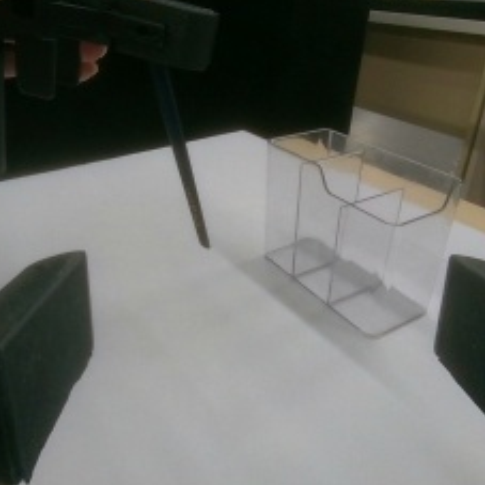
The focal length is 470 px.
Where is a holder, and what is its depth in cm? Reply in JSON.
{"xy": [362, 204], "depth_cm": 30.2}
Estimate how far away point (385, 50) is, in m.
1.82
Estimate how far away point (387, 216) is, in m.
0.32
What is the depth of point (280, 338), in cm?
31.0
